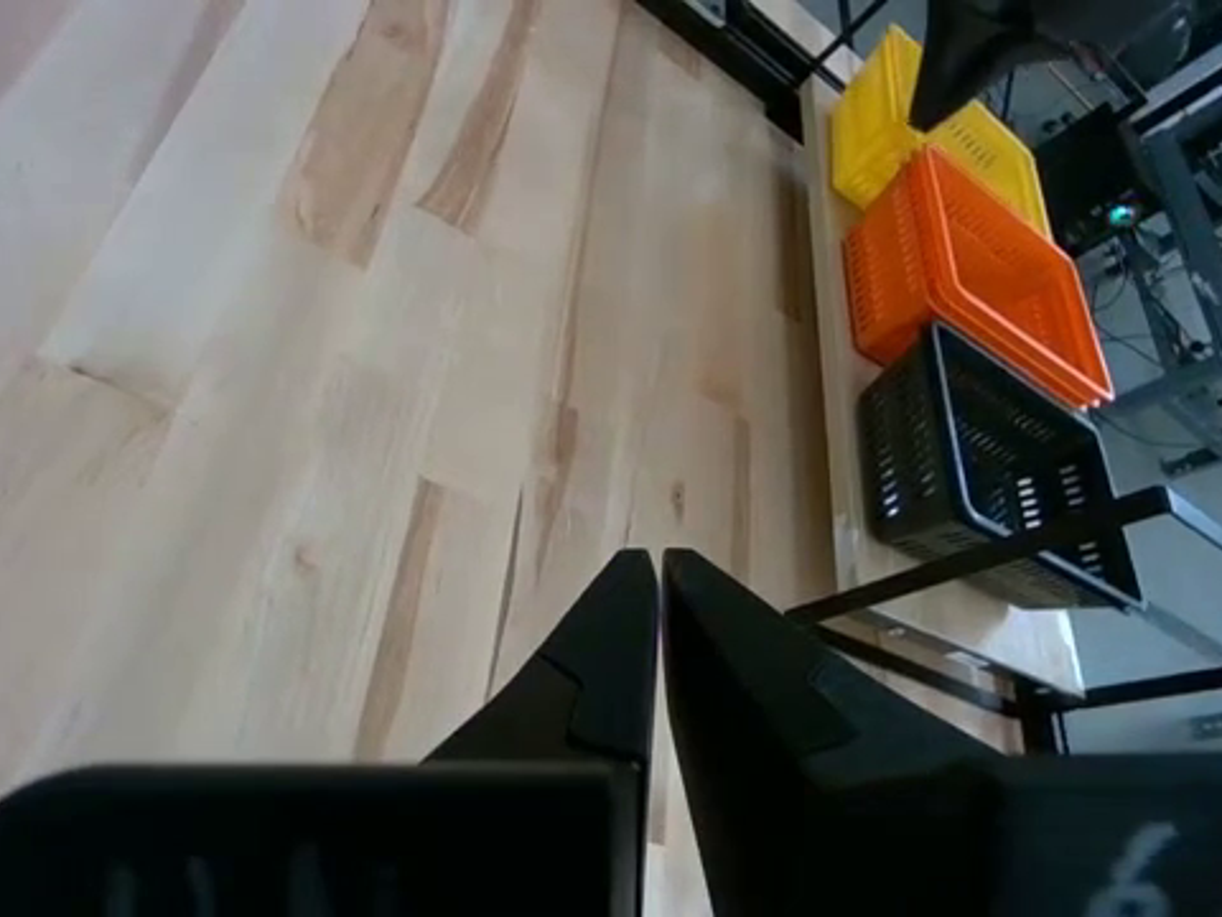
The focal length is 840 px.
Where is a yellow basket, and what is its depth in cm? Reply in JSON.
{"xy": [874, 141], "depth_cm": 50.3}
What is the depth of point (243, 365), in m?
0.294
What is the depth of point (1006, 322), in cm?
42.6
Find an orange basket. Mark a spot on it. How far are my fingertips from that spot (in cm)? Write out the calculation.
Where the fingertips would meet: pixel (668, 602), depth ≈ 10.9 cm
Orange basket: pixel (948, 263), depth ≈ 41.8 cm
Forward = object depth - fingertip depth = 41.8 - 10.9 = 30.9 cm
Right of the fingertips ≈ 17.2 cm
Down from the fingertips ≈ -11.8 cm
Distance = sqrt(forward^2 + right^2 + down^2) = sqrt(30.9^2 + 17.2^2 + (-11.8)^2) = 37.3 cm
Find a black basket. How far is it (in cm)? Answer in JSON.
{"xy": [983, 459], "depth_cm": 47.5}
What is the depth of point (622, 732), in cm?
6.1
